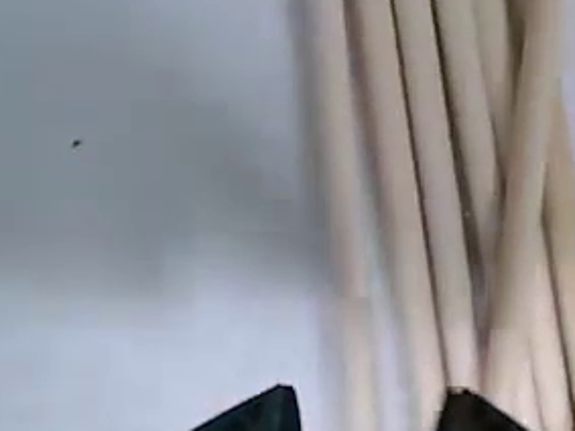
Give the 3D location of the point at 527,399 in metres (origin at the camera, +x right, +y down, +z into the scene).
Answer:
(0.041, 0.032, 0.154)

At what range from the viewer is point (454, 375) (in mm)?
150

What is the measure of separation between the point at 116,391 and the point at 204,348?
0.015 metres

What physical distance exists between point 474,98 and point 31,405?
8.3 centimetres

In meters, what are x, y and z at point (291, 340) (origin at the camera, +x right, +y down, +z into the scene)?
(0.001, 0.020, 0.145)

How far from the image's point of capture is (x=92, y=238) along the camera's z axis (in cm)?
13.7

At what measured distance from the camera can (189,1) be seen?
0.447ft

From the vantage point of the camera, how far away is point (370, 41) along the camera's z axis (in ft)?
0.467

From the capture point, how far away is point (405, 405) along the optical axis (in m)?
0.150

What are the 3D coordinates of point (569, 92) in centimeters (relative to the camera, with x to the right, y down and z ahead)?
(4.7, -2.0, 15.0)

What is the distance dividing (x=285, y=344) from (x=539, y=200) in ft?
0.158

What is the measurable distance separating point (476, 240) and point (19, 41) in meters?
0.076

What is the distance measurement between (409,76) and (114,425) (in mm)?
71

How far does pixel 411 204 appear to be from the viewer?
0.146 m

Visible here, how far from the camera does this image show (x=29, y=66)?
0.133 m

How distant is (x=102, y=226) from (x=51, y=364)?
0.022 metres

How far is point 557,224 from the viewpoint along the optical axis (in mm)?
150

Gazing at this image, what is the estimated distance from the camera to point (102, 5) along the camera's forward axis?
0.440 feet
